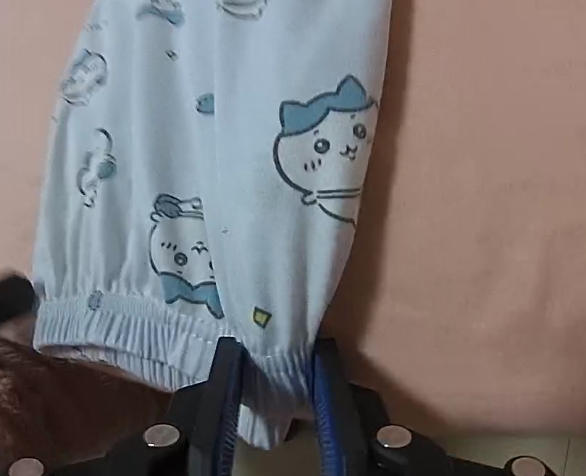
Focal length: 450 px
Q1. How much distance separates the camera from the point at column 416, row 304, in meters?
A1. It's 0.104 m away.

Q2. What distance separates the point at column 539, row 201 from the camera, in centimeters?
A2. Depth: 9.2 cm.

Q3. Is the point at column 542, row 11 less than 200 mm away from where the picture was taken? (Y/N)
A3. Y

